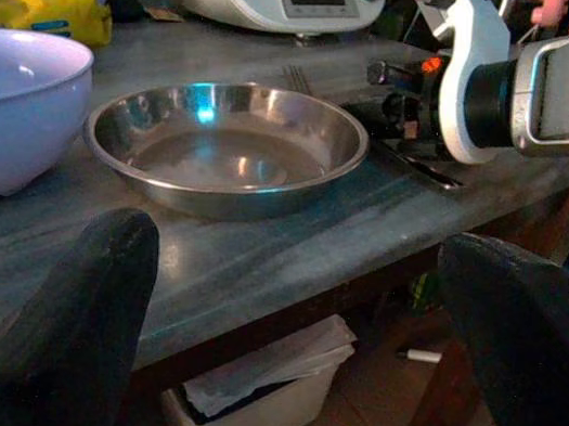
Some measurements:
How far off is the spot at (118, 126) from whoever took this picture? Reply in plain English.
Its depth is about 10.0 in.
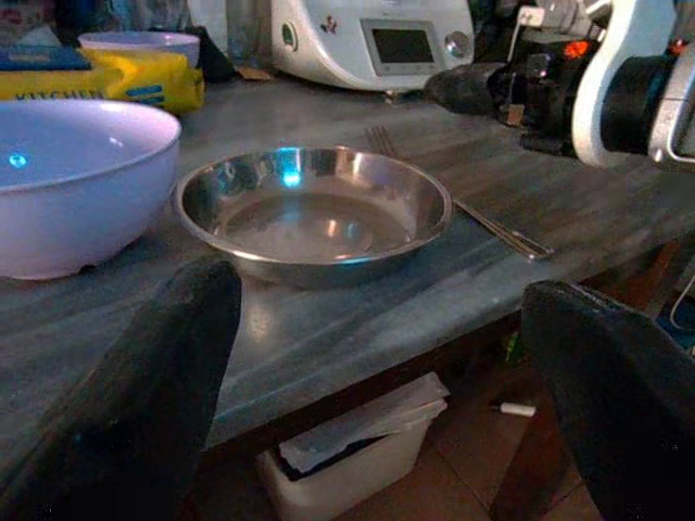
How far off is the spot at (159, 194) from whoever took this picture? Reply in plain English.
Its depth is about 8.1 in.
